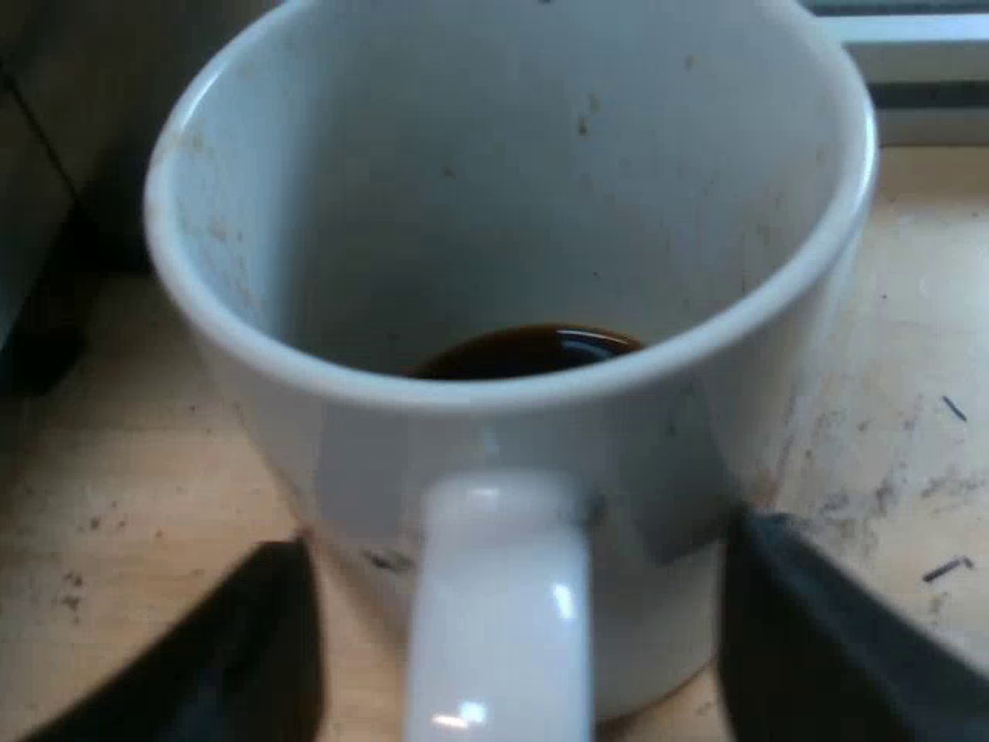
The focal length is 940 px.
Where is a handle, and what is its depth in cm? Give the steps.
Pixel: (499, 663)
Opposite edges: (414, 605), (587, 606)
Size in the image = √((587 - 414)² + (606 - 605)²) = 173 px
True size ≈ 1.7 cm
Distance from the camera = focal length · true size / size in the image = 940 · 1.7 / 173 = 9.2 cm
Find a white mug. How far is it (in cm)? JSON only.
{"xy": [390, 181], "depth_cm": 15.1}
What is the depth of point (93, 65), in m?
0.201
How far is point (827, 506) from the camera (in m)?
0.184
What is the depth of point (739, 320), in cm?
9.4
